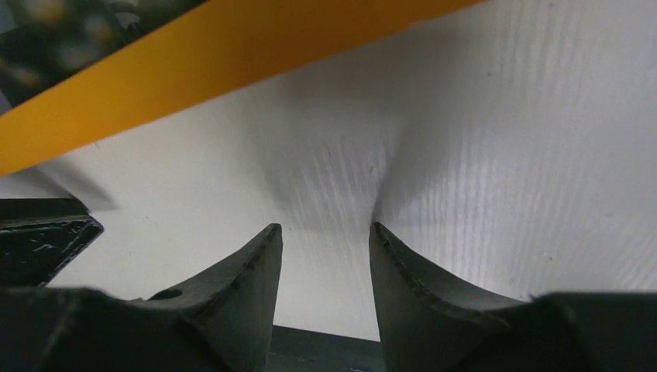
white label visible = No
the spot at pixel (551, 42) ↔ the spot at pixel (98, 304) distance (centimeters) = 10.9
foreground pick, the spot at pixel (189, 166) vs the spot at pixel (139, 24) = spot at pixel (139, 24)
